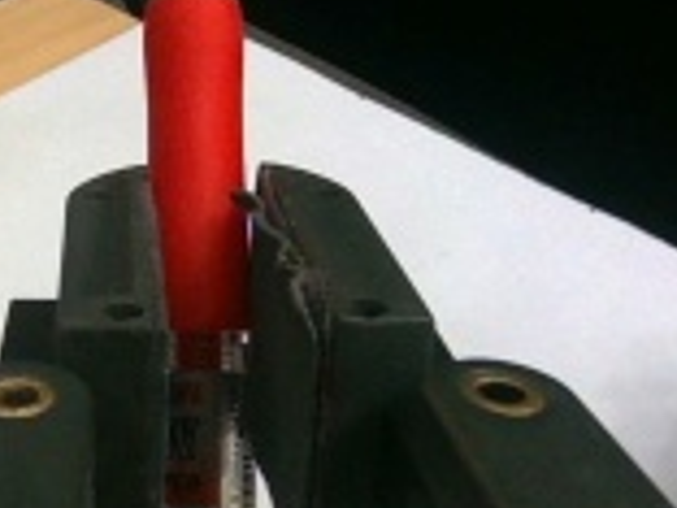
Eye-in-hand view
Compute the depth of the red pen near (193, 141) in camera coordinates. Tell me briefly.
It's roughly 93 mm from the lens.
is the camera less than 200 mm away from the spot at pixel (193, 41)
yes
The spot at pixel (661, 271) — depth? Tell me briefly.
The camera is 459 mm from the spot at pixel (661, 271).
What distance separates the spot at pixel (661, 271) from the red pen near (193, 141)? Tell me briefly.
Best guess: 396 mm.
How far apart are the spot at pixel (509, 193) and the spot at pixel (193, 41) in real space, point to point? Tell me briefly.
394 mm
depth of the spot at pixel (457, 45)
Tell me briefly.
The spot at pixel (457, 45) sits about 942 mm away.
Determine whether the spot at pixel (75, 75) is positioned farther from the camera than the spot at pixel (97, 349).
yes
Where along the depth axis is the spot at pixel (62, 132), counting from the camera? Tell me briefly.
Depth: 428 mm.
